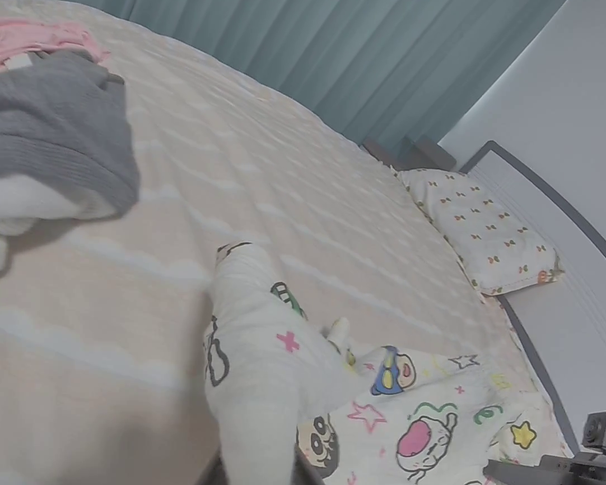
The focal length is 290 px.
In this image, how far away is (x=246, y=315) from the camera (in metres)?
0.089

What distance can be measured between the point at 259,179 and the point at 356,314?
20.8 centimetres

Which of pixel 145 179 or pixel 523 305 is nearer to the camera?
pixel 145 179

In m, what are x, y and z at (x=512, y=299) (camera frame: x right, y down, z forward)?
(0.805, 0.187, 0.988)

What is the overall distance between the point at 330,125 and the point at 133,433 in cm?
161.9

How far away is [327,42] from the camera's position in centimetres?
124.1

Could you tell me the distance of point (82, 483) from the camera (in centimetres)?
7.2

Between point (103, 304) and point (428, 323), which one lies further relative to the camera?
point (428, 323)

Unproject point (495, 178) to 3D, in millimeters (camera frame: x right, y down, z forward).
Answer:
(890, -317, 1247)

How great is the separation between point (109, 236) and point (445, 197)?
1.170 m

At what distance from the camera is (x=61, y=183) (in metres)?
0.136

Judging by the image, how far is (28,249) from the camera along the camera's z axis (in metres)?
0.131

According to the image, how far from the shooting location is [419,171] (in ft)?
3.999

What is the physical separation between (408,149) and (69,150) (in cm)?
178.9

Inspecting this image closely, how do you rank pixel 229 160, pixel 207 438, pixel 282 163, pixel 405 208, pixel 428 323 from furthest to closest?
pixel 405 208 > pixel 282 163 > pixel 428 323 > pixel 229 160 > pixel 207 438

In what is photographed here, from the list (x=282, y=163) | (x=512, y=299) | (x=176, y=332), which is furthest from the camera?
(x=512, y=299)

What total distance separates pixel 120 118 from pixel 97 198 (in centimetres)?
8.6

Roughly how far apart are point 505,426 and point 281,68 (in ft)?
4.855

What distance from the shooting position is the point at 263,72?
127.9cm

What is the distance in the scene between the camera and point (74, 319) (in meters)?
0.124

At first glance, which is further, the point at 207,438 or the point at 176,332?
the point at 176,332

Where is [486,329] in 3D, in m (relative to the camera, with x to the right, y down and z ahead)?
(0.411, 0.177, 0.579)

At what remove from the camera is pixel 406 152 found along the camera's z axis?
169.2 cm
